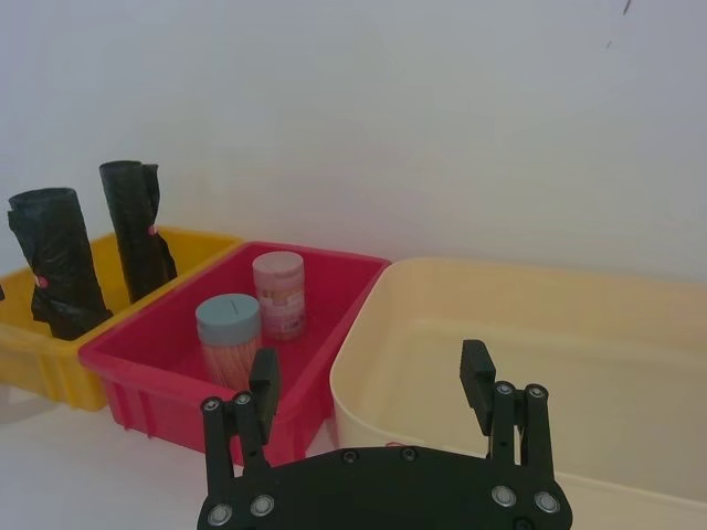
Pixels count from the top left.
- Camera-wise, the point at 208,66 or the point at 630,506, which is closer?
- The point at 630,506
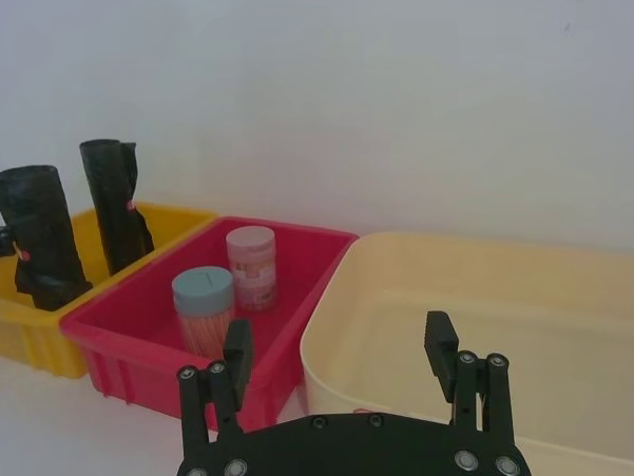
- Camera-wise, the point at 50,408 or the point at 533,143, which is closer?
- The point at 50,408
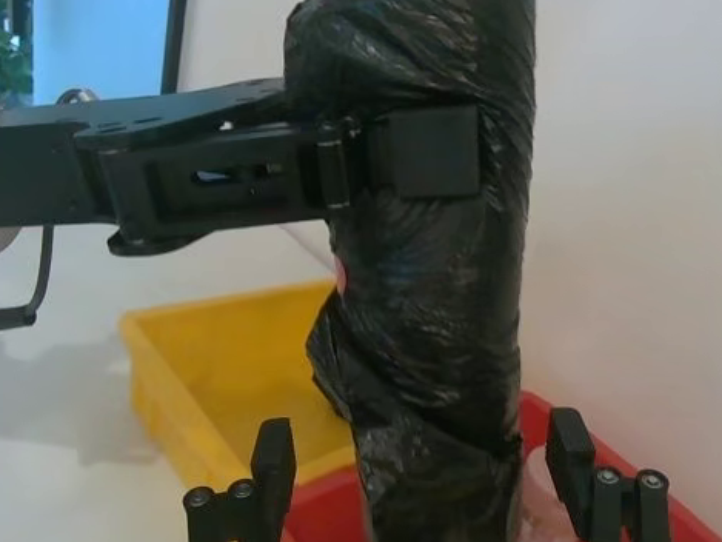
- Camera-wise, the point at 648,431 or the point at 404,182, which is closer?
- The point at 404,182
